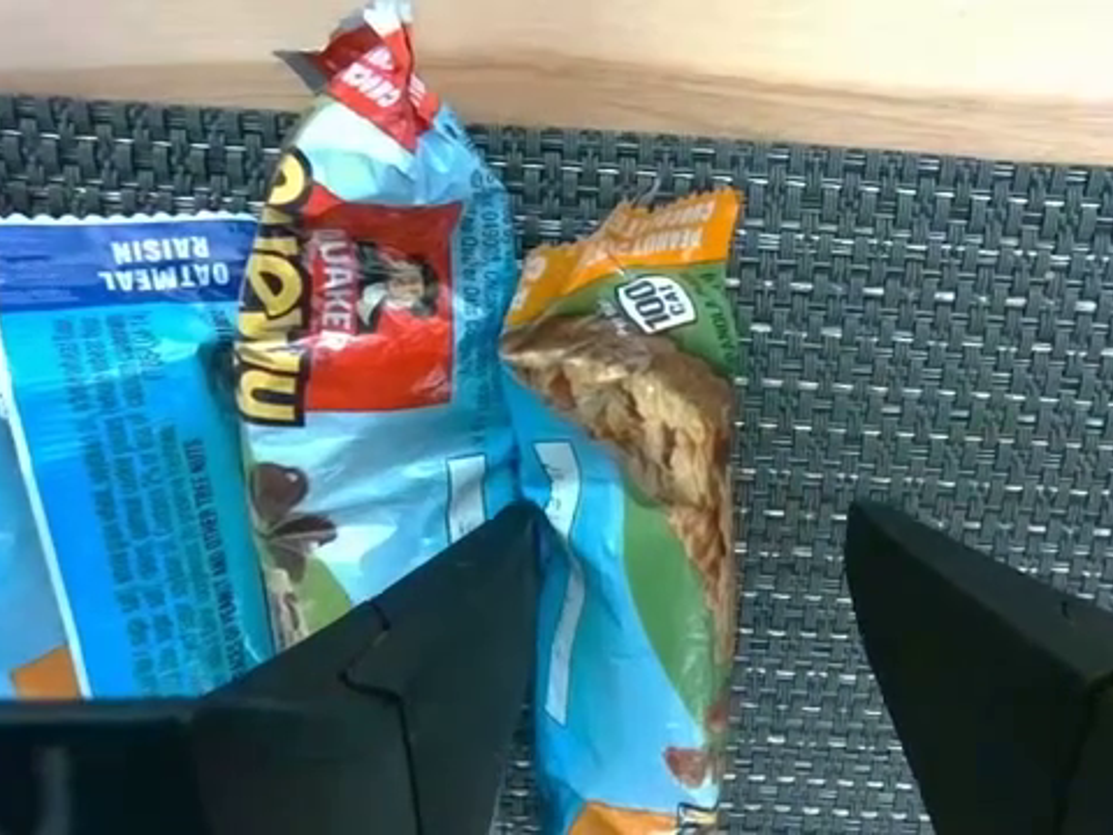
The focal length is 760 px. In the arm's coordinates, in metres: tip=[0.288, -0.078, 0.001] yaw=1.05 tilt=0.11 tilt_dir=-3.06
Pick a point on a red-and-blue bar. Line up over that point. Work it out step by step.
Red-and-blue bar: pixel (365, 325)
Where the gripper would land: (710, 538)
Error right in the image ~ -0.044 m
Error up in the image ~ 0.032 m
Image right, in the arm's axes = (cos(yaw), sin(yaw)) = (cos(1.05), sin(1.05)) = (0.498, 0.867)
Image up, in the arm's axes = (-sin(yaw), cos(yaw)) = (-0.867, 0.498)
Move = error right * image right + error up * image up = -0.044 * (0.498, 0.867) + 0.032 * (-0.867, 0.498) = (-0.050, -0.022) m
New position = tip + move = (0.288, -0.078) + (-0.050, -0.022) = (0.238, -0.100) m
Distance to move = sqrt((-0.050)**2 + (-0.022)**2) = 0.055 m
Already lined up (within 0.02 m)? 0.055 >= 0.02, so no
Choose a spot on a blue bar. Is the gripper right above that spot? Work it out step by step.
Blue bar: pixel (110, 441)
Where the gripper would land: (710, 538)
Error right in the image ~ -0.077 m
Error up in the image ~ 0.018 m
Image right, in the arm's axes = (cos(yaw), sin(yaw)) = (cos(1.05), sin(1.05)) = (0.498, 0.867)
Image up, in the arm's axes = (-sin(yaw), cos(yaw)) = (-0.867, 0.498)
Move = error right * image right + error up * image up = -0.077 * (0.498, 0.867) + 0.018 * (-0.867, 0.498) = (-0.054, -0.058) m
New position = tip + move = (0.288, -0.078) + (-0.054, -0.058) = (0.234, -0.136) m
Distance to move = sqrt((-0.054)**2 + (-0.058)**2) = 0.079 m
Lined up (within 0.02 m)? 0.079 >= 0.02, so no
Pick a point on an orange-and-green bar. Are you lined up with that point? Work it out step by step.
Orange-and-green bar: pixel (631, 441)
Where the gripper would land: (710, 538)
Error right in the image ~ -0.010 m
Error up in the image ~ 0.018 m
Image right, in the arm's axes = (cos(yaw), sin(yaw)) = (cos(1.05), sin(1.05)) = (0.498, 0.867)
Image up, in the arm's axes = (-sin(yaw), cos(yaw)) = (-0.867, 0.498)
Move = error right * image right + error up * image up = -0.010 * (0.498, 0.867) + 0.018 * (-0.867, 0.498) = (-0.021, 0.000) m
New position = tip + move = (0.288, -0.078) + (-0.021, 0.000) = (0.267, -0.078) m
Distance to move = sqrt((-0.021)**2 + 0.000**2) = 0.021 m
Lined up (within 0.02 m)? 0.021 >= 0.02, so no
